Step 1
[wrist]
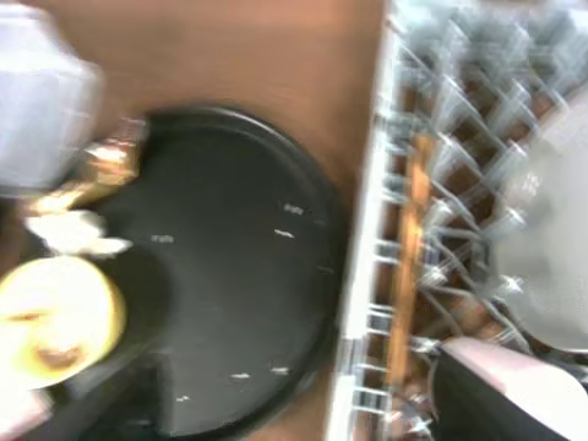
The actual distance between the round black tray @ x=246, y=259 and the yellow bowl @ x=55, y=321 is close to 20.8 centimeters.
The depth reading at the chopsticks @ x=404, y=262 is 37.3 centimeters.
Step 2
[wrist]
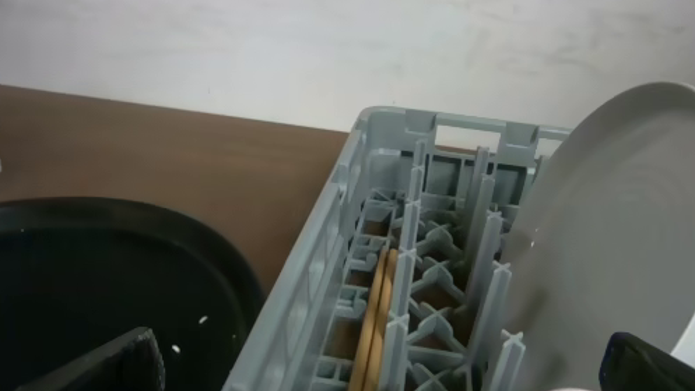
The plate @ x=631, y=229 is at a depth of 23.3 centimeters.
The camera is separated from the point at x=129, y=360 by 8.7 centimeters.
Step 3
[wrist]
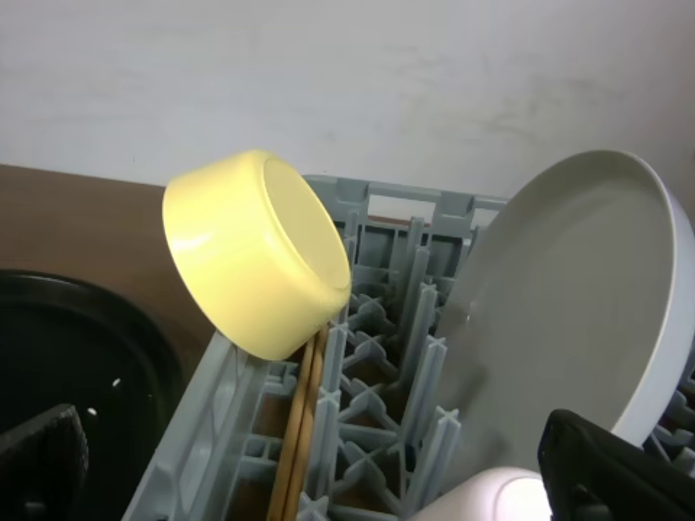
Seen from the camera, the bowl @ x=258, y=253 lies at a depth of 20.9 centimeters.
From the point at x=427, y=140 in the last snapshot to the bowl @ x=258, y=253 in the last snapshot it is 43.0 centimeters.
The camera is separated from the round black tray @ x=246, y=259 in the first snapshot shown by 41.5 centimeters.
